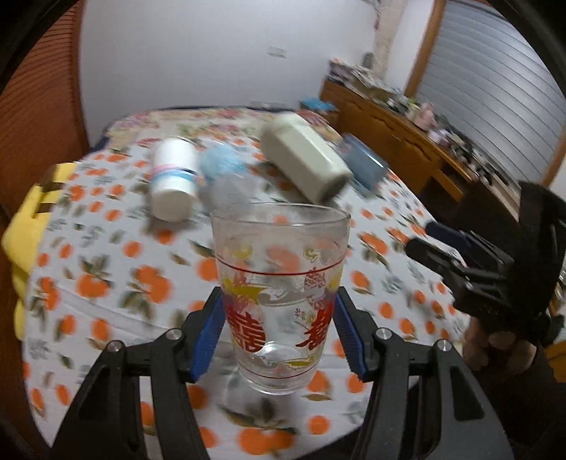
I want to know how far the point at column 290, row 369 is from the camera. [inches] 3.9
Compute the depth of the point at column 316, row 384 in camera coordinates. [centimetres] 15.4
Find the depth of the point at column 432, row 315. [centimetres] 22.6
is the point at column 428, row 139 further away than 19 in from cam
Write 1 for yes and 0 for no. 1
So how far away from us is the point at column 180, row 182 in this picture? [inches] 8.0
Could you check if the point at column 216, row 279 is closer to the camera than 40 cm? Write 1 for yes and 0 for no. 1
